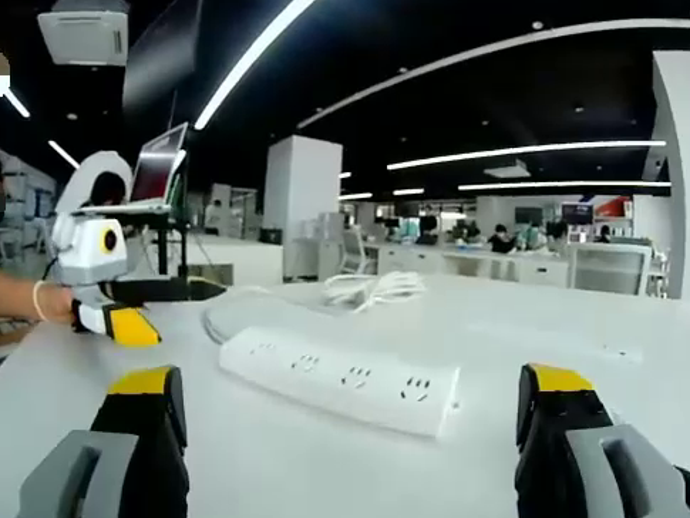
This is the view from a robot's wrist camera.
The distance between the camera and the spot at (271,399) comes out to 220 millimeters.
The distance between the camera and the spot at (464,59) comes out to 2289 millimeters.
The distance between the camera and the spot at (418,393) comes out to 186 millimeters.
The distance between the camera and the spot at (566,329) comes out to 372 millimeters.
The distance between the camera and the spot at (282,365) comes out to 235 millimeters.
The distance between the camera and the spot at (175,363) comes out to 252 millimeters.
The spot at (157,355) and the spot at (464,59) sit about 3180 millimeters from each other.
